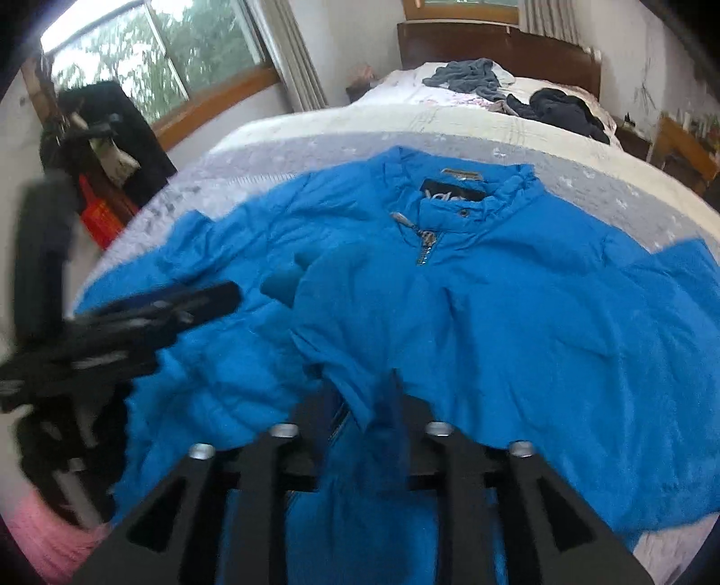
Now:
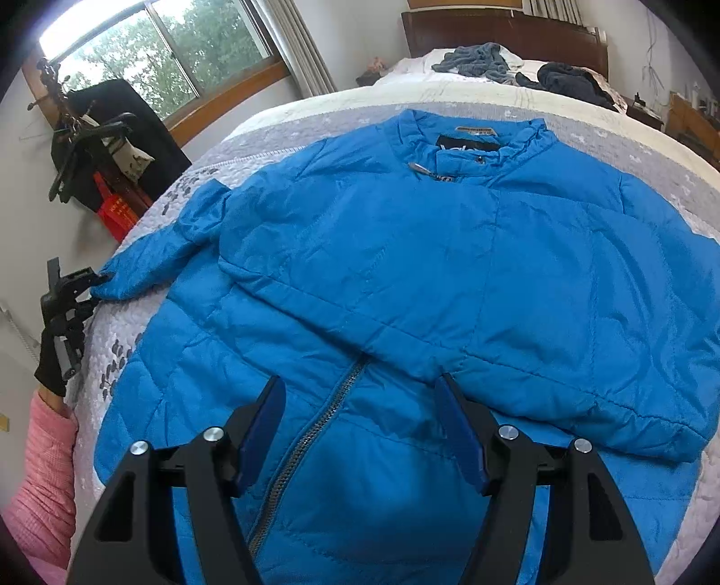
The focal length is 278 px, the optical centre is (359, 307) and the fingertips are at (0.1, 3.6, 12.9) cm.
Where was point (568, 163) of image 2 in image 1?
[553, 217]
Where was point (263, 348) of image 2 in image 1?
[250, 404]
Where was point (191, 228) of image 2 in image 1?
[174, 267]
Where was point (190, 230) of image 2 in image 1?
[172, 269]
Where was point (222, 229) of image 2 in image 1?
[204, 270]
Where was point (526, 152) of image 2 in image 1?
[511, 206]
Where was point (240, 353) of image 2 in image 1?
[229, 409]
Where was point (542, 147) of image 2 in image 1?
[528, 200]
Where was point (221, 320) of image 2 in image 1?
[207, 372]
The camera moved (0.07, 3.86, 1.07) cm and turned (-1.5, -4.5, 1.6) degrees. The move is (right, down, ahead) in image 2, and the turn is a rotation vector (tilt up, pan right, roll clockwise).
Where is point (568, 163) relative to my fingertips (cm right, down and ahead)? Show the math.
Same point in image 1: (553, 217)
Lens distortion: too large to triangulate
Depth by eye ≈ 16.6 cm
Right of the camera ≈ 18.3 cm
Down from the camera ≈ -12.7 cm
From the fingertips = (right, down, depth) − fingertips = (18.3, -12.7, 16.6) − (0.1, 3.6, 12.9) = (18.2, -16.3, 3.7) cm
Between the fingers? no
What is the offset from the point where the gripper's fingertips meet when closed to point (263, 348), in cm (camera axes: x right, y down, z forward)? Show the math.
Same point in image 1: (250, 404)
Lens distortion: too large to triangulate
Depth by eye ≈ 16.1 cm
Right of the camera ≈ -5.8 cm
Down from the camera ≈ 2.5 cm
From the fingertips = (right, down, depth) − fingertips = (-5.8, 2.5, 16.1) − (0.1, 3.6, 12.9) = (-5.9, -1.1, 3.2) cm
Between the fingers? no
